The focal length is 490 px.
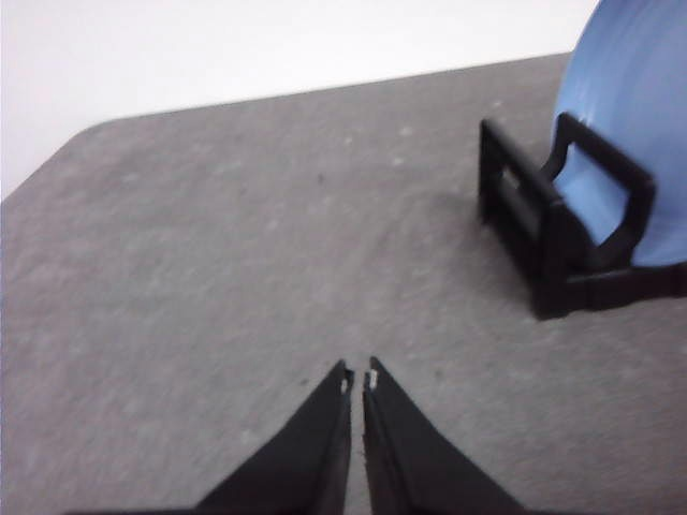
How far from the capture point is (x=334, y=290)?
13.16 inches

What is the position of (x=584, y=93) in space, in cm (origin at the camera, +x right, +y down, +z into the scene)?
(16.4, -11.8, 35.4)

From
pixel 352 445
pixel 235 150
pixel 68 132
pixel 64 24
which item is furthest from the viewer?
pixel 68 132

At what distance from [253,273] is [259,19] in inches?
17.04

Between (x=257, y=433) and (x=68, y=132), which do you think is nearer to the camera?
(x=257, y=433)

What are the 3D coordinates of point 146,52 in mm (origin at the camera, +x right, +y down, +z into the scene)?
(-285, -277, 663)

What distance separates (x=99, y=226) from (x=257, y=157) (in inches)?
6.78

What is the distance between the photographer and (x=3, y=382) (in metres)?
0.306

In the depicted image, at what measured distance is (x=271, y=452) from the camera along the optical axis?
81mm

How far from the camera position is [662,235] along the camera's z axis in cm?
27.6

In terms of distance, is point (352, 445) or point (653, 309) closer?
point (352, 445)

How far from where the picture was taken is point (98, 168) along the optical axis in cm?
57.1

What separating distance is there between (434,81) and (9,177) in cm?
66.0

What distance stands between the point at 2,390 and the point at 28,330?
5.4 centimetres

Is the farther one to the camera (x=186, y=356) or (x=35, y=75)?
(x=35, y=75)

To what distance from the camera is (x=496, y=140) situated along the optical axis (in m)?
0.314

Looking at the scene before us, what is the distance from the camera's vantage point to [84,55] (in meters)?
0.664

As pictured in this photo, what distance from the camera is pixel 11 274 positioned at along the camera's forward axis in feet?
1.342

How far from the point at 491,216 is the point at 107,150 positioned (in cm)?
49.6

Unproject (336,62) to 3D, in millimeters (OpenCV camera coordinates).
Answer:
(-29, -268, 677)

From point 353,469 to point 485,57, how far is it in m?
0.611

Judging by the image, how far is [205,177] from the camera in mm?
509

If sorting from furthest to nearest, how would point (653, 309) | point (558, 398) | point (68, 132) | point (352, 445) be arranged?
point (68, 132)
point (653, 309)
point (558, 398)
point (352, 445)
